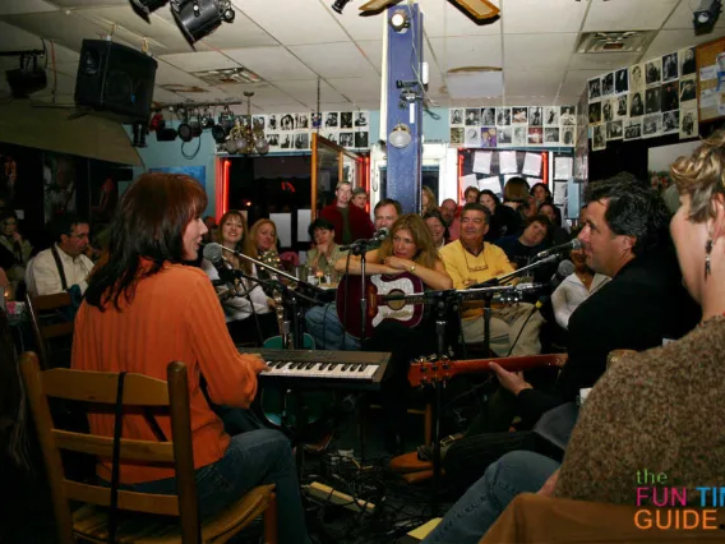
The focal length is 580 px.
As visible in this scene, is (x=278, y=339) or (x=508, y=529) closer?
(x=508, y=529)

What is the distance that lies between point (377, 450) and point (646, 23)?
15.4 ft

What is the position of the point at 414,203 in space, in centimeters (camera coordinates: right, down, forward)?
(45, -59, 502)

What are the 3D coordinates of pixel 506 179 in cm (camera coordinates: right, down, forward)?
(233, -150, 943)

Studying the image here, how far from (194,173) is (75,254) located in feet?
20.0

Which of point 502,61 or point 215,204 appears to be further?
point 215,204

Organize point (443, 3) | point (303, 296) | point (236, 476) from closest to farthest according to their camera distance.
1. point (236, 476)
2. point (303, 296)
3. point (443, 3)

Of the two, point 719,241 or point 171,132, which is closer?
point 719,241

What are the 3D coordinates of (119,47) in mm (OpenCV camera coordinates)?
(-2203, -2032, 5357)

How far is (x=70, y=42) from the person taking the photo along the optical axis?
6358mm

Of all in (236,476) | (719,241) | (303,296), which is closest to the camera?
(719,241)

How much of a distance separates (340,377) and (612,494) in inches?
50.4

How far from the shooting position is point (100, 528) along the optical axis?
1.57 m

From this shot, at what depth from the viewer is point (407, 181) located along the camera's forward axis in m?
5.01

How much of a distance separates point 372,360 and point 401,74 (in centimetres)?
340

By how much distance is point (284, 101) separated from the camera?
9.15 meters

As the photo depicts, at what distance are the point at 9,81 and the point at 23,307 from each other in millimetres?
4406

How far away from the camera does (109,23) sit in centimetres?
573

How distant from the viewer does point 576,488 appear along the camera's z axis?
85 cm

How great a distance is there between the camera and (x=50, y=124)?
951cm

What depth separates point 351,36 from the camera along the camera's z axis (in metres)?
5.99

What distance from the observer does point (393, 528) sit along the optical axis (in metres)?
2.55

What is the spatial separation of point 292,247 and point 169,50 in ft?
13.9
